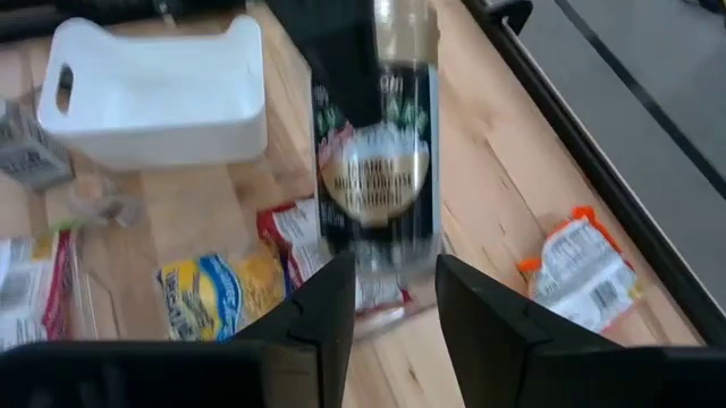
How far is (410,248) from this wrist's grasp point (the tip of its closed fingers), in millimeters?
43

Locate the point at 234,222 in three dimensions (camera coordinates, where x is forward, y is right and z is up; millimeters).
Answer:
(384, -135, -17)

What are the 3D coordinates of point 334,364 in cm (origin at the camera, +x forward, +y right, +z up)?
(7.0, -0.6, -3.0)

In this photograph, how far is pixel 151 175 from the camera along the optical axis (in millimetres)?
396

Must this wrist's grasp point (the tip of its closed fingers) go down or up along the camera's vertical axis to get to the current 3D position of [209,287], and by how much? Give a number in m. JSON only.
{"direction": "down", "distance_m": 0.047}

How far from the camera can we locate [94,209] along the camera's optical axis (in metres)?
0.323

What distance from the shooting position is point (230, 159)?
407 millimetres

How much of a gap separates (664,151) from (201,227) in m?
2.027

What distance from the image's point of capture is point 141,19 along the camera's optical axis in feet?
1.574

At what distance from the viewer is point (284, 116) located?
44.6cm

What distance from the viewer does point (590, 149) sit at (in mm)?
456

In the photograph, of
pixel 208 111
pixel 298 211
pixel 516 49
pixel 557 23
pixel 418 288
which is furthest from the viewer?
pixel 557 23

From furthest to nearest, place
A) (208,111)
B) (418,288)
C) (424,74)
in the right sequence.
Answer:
(208,111), (418,288), (424,74)

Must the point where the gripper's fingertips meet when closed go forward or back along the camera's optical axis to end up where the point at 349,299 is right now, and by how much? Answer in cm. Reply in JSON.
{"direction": "back", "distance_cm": 2.4}

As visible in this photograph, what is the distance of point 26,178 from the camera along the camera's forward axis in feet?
1.163

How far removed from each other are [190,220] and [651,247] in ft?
1.655

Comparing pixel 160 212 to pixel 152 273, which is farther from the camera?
pixel 160 212

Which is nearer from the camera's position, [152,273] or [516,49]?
[152,273]

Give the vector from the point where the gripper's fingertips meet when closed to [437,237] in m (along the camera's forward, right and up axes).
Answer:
(0.053, 0.022, 0.005)

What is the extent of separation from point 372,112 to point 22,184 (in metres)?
0.406

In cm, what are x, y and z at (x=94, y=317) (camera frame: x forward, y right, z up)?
(33.3, -24.6, -10.2)

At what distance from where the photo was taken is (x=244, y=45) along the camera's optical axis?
0.401 meters

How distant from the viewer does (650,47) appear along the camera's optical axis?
1947 millimetres

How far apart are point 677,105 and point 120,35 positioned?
2.289 m

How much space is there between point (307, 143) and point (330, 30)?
311 mm

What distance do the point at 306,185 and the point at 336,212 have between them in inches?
10.43
